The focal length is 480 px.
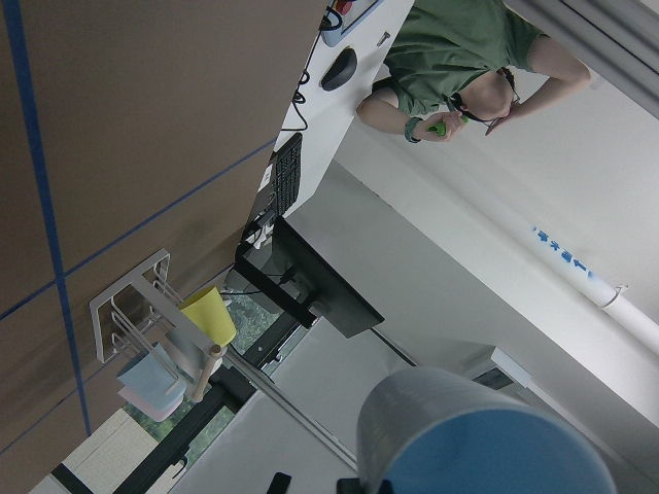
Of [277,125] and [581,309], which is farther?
[581,309]

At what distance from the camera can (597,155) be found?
2378mm

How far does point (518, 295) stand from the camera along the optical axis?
7.814ft

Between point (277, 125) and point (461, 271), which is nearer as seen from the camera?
point (277, 125)

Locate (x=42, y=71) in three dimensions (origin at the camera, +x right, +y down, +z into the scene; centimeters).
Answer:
(-19.8, -12.3, 32.9)

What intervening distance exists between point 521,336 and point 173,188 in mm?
2210

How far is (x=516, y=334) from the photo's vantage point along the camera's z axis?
2436mm

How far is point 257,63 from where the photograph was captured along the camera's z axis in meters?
0.56

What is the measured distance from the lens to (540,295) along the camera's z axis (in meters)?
2.43

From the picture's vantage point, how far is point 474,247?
8.019 ft

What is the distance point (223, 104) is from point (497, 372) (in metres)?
2.39

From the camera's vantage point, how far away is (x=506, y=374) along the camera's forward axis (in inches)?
99.30

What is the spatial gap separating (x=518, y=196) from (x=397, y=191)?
2.540 ft

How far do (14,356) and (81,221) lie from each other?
0.21 metres

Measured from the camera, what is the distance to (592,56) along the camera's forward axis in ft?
1.49

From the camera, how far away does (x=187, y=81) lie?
477 millimetres

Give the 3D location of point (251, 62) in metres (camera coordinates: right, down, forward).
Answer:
(-0.090, -0.217, 0.553)

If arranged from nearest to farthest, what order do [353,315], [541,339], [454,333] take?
[353,315], [541,339], [454,333]

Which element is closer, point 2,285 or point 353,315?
point 2,285

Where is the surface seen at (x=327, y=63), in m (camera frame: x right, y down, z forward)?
(-0.005, -0.405, 1.038)

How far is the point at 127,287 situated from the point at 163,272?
74mm

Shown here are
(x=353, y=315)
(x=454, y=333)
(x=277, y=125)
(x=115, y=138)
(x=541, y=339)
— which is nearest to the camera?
(x=115, y=138)

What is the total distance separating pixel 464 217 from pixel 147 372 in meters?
2.11
